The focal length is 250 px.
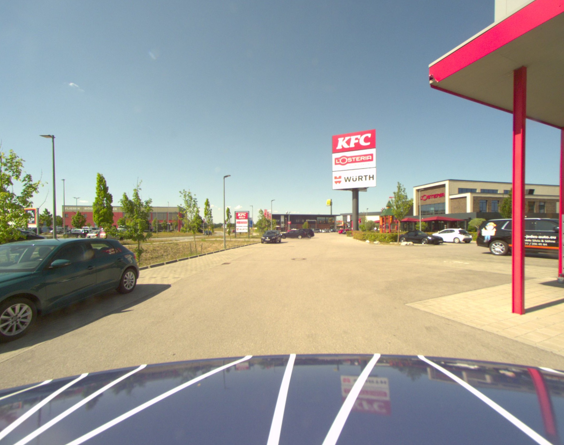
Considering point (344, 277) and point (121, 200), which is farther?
point (121, 200)

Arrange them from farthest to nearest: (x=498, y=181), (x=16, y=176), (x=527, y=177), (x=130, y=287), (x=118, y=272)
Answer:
1. (x=498, y=181)
2. (x=16, y=176)
3. (x=130, y=287)
4. (x=118, y=272)
5. (x=527, y=177)

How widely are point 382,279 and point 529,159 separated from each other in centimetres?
461

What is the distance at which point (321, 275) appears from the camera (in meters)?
8.47

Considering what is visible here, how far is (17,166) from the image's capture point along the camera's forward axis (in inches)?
379

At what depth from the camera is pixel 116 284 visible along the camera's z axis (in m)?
5.90

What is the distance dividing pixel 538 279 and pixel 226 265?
11228 mm

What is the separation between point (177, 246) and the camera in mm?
25593

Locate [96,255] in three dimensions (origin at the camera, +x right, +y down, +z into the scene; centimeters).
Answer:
(-432, 79, 604)

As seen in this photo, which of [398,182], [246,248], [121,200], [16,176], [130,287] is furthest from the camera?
[398,182]

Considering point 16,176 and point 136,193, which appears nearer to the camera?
point 16,176

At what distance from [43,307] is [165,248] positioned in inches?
831

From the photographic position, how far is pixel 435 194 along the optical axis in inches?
1689

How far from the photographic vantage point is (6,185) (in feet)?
31.0

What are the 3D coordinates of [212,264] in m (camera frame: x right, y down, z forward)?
(-3.32, 2.05, 12.09)

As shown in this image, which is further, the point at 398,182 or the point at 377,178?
the point at 377,178

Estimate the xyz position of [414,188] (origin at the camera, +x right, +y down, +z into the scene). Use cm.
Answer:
(2570, -662, 4716)

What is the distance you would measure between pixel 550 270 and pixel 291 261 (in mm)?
10258

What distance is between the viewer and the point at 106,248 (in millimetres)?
6074

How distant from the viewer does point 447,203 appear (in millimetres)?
39726

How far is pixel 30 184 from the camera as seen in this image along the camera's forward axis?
31.4 feet

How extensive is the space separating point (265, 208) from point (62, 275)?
52963mm

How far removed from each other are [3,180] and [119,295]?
776 centimetres
